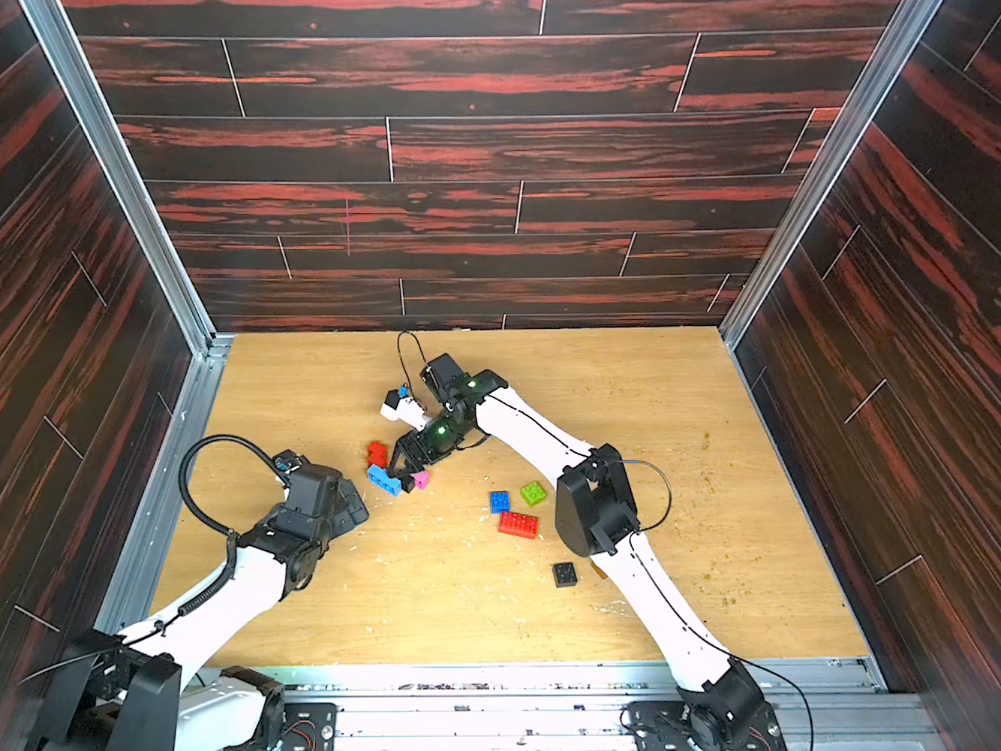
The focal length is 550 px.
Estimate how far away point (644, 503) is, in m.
0.983
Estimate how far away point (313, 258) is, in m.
1.086
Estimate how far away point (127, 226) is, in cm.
98.6
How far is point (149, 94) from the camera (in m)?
0.841
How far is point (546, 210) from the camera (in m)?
0.996
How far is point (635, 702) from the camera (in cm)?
77.0
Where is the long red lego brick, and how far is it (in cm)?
(515, 524), 93.1 cm
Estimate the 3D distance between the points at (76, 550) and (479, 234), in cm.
85.2
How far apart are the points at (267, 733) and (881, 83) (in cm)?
123.4
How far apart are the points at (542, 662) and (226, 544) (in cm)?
50.4
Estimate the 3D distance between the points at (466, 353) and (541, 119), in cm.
49.7
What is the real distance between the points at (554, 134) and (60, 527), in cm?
96.8
